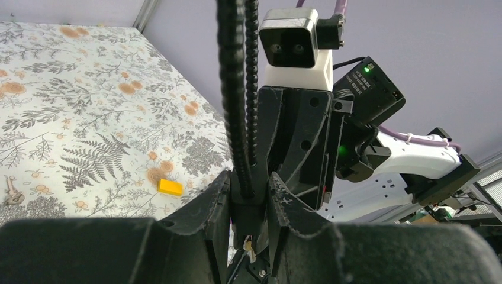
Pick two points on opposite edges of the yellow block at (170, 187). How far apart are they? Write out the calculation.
Actual size: about 5.2 cm
Edge pixels: (158, 184), (182, 191)
Size in the image = sqrt((182 - 158)^2 + (191 - 184)^2) = 25 px
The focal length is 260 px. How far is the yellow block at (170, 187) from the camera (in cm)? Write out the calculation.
Distance from the camera = focal length * actual size / size in the image = 260 * 5.2 / 25 = 54.1 cm
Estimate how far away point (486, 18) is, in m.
0.564
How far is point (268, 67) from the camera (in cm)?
22.0
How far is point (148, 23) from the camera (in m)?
0.872
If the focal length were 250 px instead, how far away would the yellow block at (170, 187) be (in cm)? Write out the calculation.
Distance from the camera = focal length * actual size / size in the image = 250 * 5.2 / 25 = 52.0 cm
